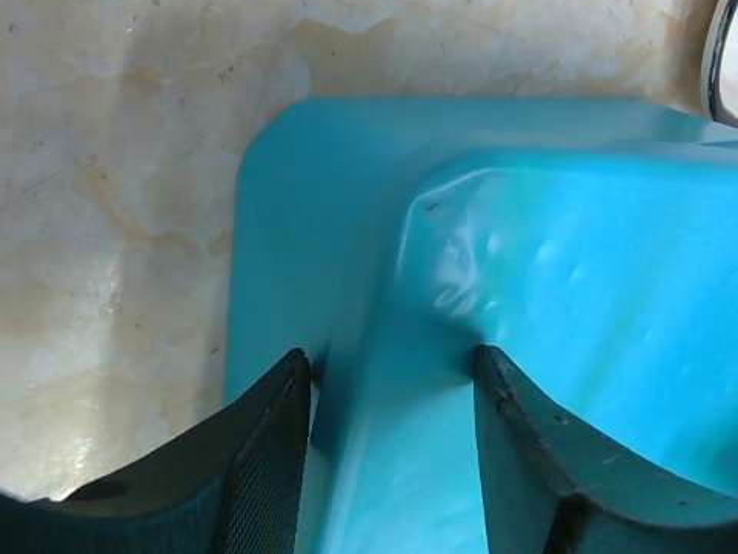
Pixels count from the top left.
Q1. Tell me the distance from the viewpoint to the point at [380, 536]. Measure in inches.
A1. approx. 6.0 inches

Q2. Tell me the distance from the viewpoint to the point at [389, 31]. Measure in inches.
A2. approx. 6.7 inches

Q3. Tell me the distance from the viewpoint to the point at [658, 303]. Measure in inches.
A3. approx. 6.8 inches

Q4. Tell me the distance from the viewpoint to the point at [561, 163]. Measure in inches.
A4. approx. 5.3 inches

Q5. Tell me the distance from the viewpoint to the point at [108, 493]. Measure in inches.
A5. approx. 2.9 inches

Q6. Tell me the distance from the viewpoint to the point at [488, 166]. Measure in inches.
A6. approx. 5.0 inches

